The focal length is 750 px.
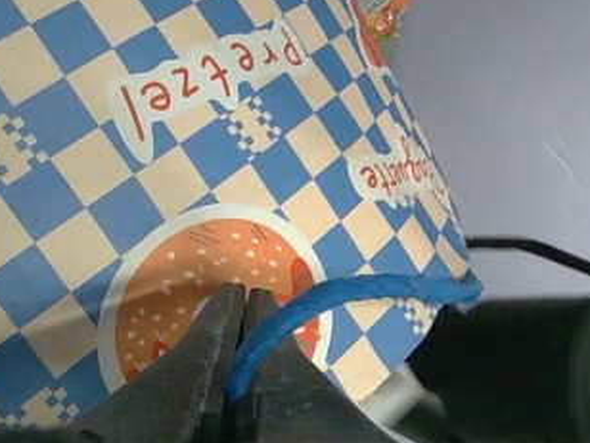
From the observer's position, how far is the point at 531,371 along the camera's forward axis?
235 millimetres

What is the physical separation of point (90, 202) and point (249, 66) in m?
0.05

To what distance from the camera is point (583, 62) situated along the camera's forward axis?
82.1 centimetres

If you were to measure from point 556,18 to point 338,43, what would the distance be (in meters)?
0.71

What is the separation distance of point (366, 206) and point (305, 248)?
0.081ft

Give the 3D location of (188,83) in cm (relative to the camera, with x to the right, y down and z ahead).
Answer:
(-2.4, -3.1, 16.7)

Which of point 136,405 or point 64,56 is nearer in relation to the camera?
point 136,405

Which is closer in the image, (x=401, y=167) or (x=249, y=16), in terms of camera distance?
(x=249, y=16)

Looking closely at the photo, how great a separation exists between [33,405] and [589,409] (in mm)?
162

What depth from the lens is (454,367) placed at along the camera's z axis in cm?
26.4

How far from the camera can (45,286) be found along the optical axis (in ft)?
0.48

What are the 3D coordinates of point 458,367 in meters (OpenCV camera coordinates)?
(0.057, 0.051, 0.263)

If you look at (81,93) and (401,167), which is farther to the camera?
(401,167)

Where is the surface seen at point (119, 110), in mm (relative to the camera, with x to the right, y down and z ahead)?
(-38, -24, 159)

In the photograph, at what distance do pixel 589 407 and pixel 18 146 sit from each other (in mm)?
177

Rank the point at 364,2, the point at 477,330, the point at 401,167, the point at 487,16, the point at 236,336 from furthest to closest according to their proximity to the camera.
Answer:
the point at 487,16, the point at 364,2, the point at 477,330, the point at 401,167, the point at 236,336

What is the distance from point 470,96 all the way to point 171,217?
2.563 feet

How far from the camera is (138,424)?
8.2 centimetres

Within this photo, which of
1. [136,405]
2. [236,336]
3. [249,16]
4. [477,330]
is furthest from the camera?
[477,330]

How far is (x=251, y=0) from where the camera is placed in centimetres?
18.5

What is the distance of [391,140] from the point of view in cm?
20.4

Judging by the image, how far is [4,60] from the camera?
0.15 metres

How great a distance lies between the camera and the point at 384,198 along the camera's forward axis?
7.75 inches
